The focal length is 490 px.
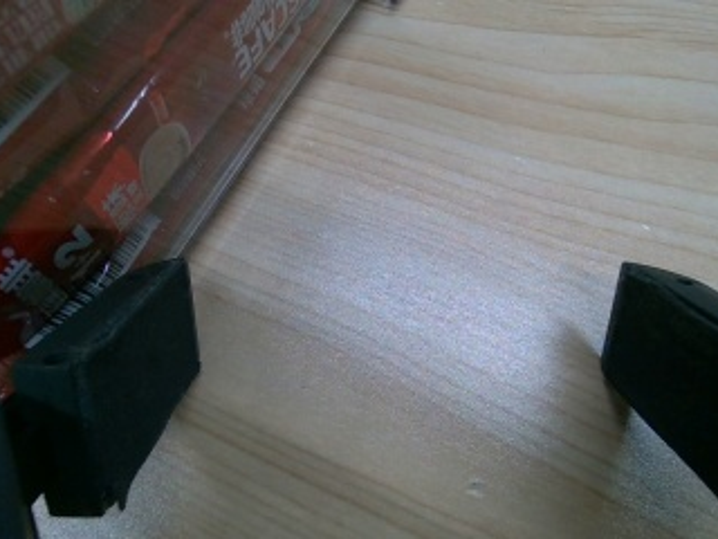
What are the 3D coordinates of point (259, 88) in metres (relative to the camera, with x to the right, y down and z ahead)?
(-0.023, -0.041, 0.111)

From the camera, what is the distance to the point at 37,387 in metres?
0.056

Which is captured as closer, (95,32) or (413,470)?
(95,32)

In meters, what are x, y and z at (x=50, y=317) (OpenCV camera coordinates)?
(-0.048, 0.008, 0.075)

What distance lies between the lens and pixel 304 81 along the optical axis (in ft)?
0.436

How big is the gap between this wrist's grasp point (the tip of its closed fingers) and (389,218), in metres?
0.018

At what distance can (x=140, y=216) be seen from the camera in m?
0.090

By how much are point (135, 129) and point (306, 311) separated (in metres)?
0.048

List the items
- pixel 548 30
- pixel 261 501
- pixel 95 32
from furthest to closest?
pixel 548 30
pixel 261 501
pixel 95 32

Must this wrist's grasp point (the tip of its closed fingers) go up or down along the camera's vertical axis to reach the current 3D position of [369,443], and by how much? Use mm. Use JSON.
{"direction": "down", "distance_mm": 26}

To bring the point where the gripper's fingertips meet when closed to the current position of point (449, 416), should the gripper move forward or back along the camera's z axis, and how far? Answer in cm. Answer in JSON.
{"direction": "back", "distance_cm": 1.8}

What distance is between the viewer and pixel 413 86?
0.132 meters

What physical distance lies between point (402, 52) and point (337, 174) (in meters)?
0.045

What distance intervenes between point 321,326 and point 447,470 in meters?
0.037

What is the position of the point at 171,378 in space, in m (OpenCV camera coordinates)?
(-0.030, 0.017, 0.078)

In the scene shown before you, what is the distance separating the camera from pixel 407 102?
0.424ft

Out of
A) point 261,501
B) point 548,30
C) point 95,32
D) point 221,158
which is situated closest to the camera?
point 95,32

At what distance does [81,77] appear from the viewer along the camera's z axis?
68mm

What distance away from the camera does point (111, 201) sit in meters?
0.077

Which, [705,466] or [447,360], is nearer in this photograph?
[705,466]

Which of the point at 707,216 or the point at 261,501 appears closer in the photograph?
the point at 261,501

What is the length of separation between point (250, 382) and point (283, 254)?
0.029 m

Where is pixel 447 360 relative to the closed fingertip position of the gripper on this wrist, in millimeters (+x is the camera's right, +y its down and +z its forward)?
(9, 12, -13)

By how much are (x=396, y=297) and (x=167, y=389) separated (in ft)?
0.162

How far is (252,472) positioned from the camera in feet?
0.296

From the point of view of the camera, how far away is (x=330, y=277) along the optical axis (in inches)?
4.23

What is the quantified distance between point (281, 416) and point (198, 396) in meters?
0.017
